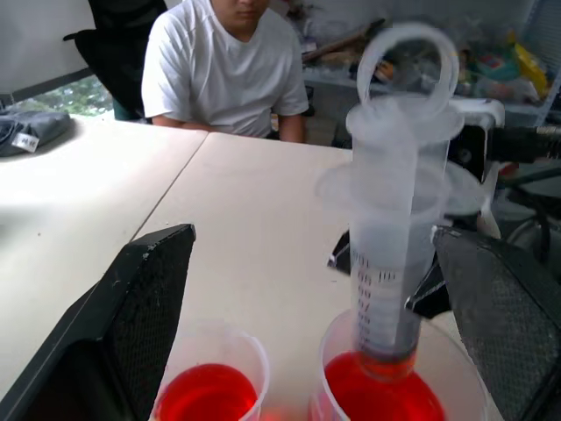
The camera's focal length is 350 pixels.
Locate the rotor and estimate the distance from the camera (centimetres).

This photo doesn't show any rotor.

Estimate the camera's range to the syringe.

Close to 13.5 cm.

